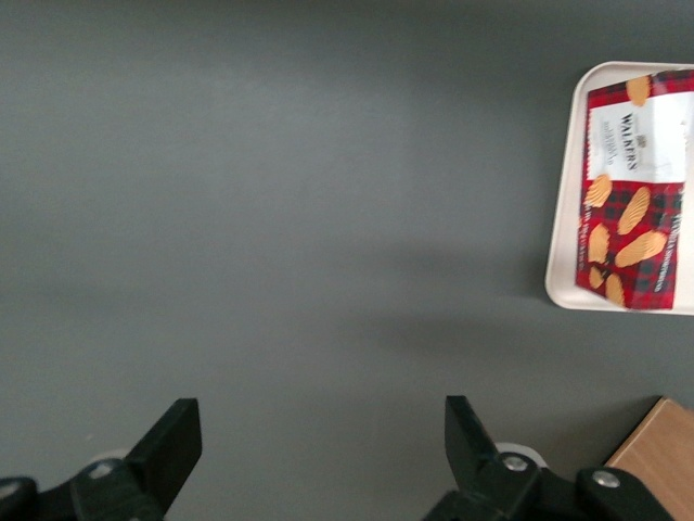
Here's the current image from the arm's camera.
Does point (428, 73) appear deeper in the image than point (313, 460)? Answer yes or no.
no
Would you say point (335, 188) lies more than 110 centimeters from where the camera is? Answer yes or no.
no
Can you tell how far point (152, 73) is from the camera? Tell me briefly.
Point (152, 73) sits about 45.5 centimeters away.
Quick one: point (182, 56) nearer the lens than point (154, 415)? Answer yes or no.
yes
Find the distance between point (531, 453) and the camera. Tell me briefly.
Approximately 54.5 centimeters.
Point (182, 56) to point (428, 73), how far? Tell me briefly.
My estimate is 26.5 centimeters.
